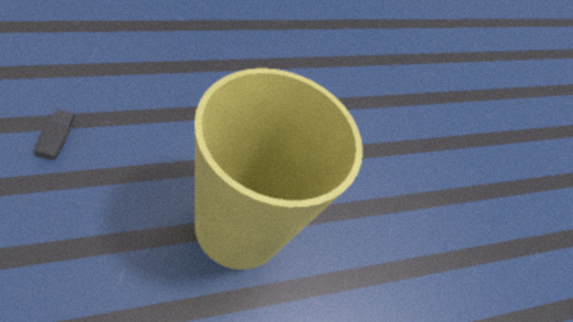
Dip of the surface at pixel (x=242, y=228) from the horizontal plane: 83 degrees
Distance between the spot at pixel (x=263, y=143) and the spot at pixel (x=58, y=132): 13.2 cm
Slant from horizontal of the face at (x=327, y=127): 83 degrees
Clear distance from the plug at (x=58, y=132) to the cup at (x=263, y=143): 9.3 cm
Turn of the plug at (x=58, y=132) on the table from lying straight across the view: 84 degrees
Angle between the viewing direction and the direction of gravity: 39 degrees
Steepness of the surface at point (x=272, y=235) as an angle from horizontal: 83 degrees
